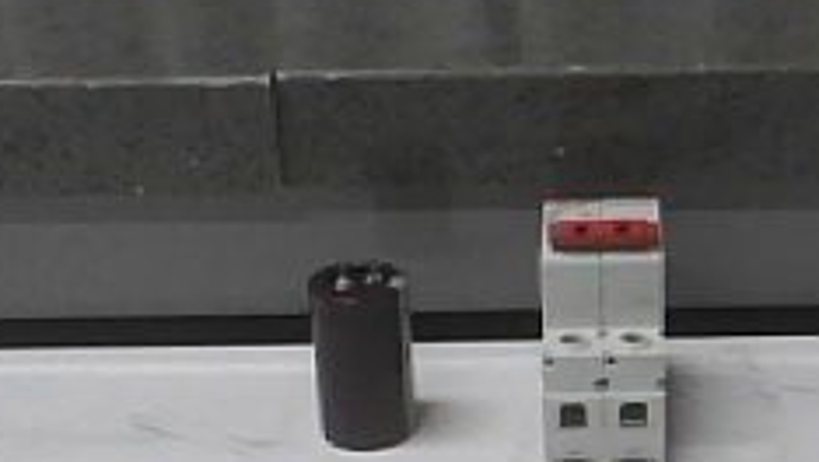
- A point one quarter of the way from the black cylinder seen at (358,302) toward the breaker lies on which side of the black cylinder seen at (358,302), right or left?
- right
- If the photo were cut vertically halfway between the breaker and the black cylinder seen at (358,302), would the breaker be on the left or right piece?
- right
